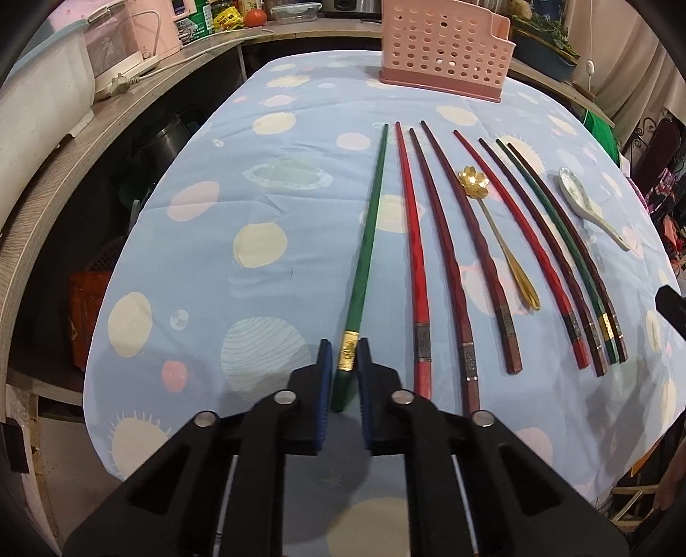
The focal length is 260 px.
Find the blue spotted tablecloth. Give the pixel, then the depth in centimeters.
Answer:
[266, 240], 16.0 centimeters

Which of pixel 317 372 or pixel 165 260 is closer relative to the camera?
pixel 317 372

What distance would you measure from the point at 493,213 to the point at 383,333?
0.411 ft

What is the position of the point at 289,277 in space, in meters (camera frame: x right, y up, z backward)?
(-0.031, 0.000, -0.148)

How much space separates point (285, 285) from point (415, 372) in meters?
0.084

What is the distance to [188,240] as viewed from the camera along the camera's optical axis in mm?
163

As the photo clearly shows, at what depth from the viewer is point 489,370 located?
0.392ft

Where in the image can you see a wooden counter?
(56, 189)

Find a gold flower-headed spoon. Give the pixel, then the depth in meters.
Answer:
(473, 184), 0.174 meters

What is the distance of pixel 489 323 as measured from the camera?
132mm

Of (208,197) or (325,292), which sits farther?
(208,197)

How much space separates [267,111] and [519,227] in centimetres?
27.7

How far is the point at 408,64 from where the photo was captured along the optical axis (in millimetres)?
259

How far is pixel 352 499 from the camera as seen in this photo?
0.302 ft

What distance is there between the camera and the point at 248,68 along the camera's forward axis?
1.649ft

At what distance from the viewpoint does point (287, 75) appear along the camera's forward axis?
1.030 feet

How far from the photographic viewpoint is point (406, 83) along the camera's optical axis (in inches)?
11.08

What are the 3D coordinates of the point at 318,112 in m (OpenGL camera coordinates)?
(-0.027, 0.175, -0.239)

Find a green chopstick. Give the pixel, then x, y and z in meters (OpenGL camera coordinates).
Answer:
(369,232), at (0.016, 0.028, -0.161)

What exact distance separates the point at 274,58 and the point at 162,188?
58.4 centimetres
